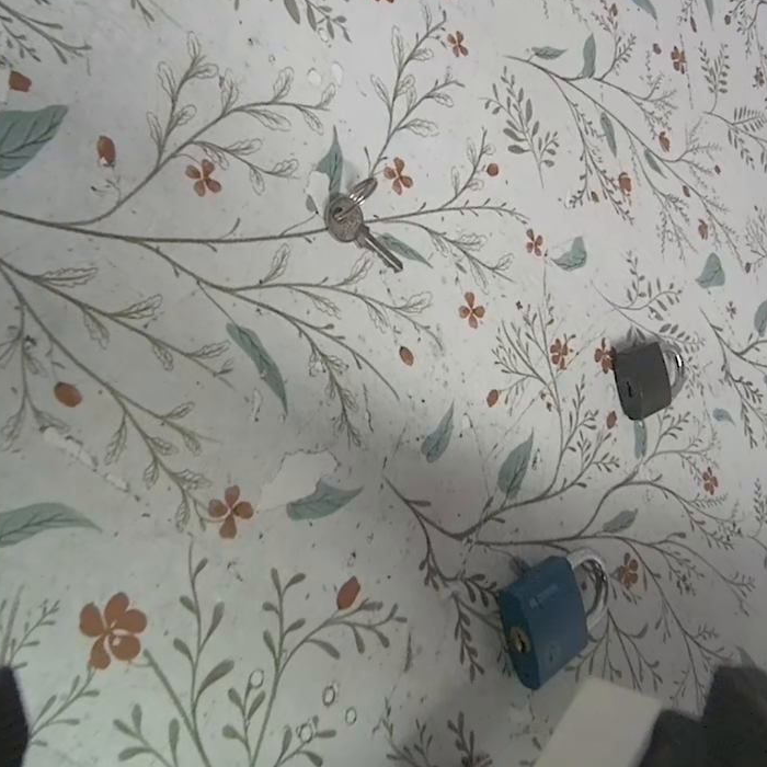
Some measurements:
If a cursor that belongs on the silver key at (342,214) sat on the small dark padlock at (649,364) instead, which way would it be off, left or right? right
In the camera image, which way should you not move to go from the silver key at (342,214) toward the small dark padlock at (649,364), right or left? left
